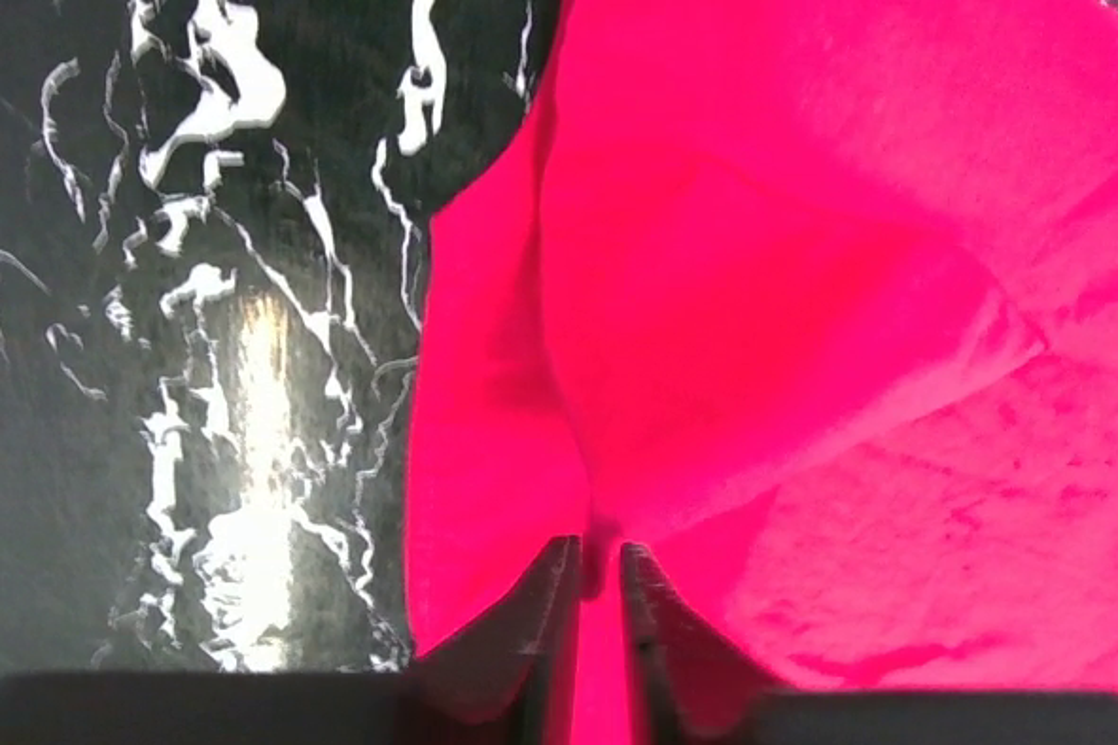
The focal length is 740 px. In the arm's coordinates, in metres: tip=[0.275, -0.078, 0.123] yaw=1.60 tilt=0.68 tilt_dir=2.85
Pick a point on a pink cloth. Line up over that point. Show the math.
Pink cloth: pixel (821, 294)
Going straight down, the gripper lands at: (525, 451)
Gap right in the image ~ 0.097 m
Gap up in the image ~ 0.053 m
Image right, in the arm's axes = (cos(yaw), sin(yaw)) = (cos(1.60), sin(1.60)) = (-0.029, 1.000)
Image up, in the arm's axes = (-sin(yaw), cos(yaw)) = (-1.000, -0.029)
Move = gap right * image right + gap up * image up = 0.097 * (-0.029, 1.000) + 0.053 * (-1.000, -0.029) = (-0.056, 0.095) m
Goal = tip + move = (0.275, -0.078) + (-0.056, 0.095) = (0.219, 0.017) m
Length of the move = sqrt((-0.056)**2 + 0.095**2) = 0.110 m
Lined up already (within 0.02 m)? 0.110 >= 0.02, so no
